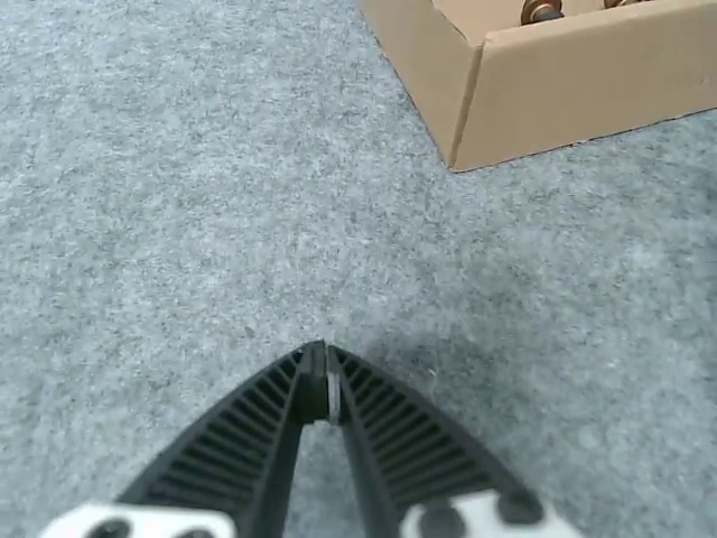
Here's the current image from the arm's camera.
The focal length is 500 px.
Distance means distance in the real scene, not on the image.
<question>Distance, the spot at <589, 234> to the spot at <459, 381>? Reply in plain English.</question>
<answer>It's about 0.088 meters.</answer>
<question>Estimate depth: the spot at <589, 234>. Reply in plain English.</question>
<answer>It's 0.213 meters away.</answer>
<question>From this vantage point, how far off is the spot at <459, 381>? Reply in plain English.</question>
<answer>0.182 meters from the camera.</answer>
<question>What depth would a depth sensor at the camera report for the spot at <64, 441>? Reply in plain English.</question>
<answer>The spot at <64, 441> sits about 0.170 meters away.</answer>
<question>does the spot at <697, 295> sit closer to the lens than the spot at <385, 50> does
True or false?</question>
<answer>true</answer>
